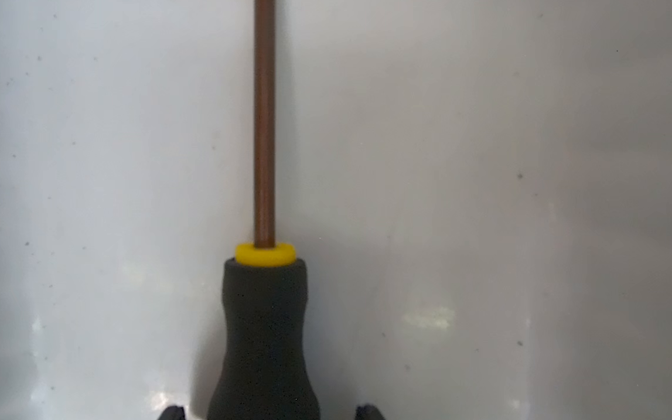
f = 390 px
### does the screwdriver at (264, 347) exceed 20cm in distance from the camera
Return JSON.
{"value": false}

### How far does the camera sit from the surface at (265, 238), in cm? Return JSON.
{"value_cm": 9.1}

### Please give distance of the screwdriver at (264, 347) from the surface at (88, 75). I need it in cm. Return JSON.
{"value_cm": 7.3}

### From where this photo was taken, how far away is the surface at (150, 396), in cm? Return JSON.
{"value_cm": 10.1}

### What is the distance between the camera and the surface at (100, 126), in cm? Return JSON.
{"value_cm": 8.9}

### Estimate depth: the surface at (525, 293). I need it in cm. Return JSON.
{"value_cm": 10.5}

### What's the range from the camera to the surface at (130, 133), in cm? Return JSON.
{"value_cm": 9.0}

